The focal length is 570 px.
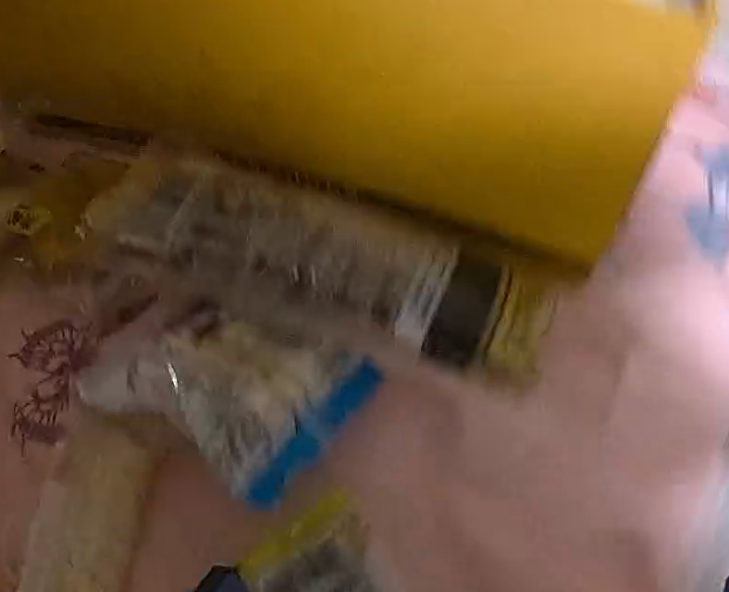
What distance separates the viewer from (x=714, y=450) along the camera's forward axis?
16.6 cm

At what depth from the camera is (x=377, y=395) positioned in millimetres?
183

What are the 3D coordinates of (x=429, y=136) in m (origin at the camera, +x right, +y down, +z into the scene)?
(0.018, -0.049, 0.169)

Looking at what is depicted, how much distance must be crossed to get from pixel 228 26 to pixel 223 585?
0.511 feet

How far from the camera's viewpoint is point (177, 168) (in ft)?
0.678

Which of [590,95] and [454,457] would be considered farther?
[454,457]

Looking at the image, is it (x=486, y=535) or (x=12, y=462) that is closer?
(x=486, y=535)

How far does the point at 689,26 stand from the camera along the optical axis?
0.343ft

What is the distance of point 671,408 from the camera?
0.577ft

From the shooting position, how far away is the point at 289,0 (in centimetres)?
14.8

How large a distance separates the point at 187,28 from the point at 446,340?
0.136 metres

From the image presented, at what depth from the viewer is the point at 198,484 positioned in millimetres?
170

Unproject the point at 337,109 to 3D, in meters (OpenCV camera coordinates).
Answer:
(-0.011, -0.060, 0.176)

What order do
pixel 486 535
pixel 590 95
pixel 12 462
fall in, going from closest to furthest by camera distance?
pixel 590 95, pixel 486 535, pixel 12 462

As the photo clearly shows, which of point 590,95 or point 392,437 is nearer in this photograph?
point 590,95

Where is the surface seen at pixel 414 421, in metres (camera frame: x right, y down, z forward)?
(0.016, 0.040, 0.178)

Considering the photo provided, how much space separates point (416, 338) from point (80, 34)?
18.0cm

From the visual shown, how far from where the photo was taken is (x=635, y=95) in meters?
0.126

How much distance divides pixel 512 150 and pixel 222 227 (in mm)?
94

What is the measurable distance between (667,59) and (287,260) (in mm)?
123

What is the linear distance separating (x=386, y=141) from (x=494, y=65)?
0.158 feet

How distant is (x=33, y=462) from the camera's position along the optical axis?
0.582ft

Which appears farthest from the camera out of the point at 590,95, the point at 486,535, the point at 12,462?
the point at 12,462
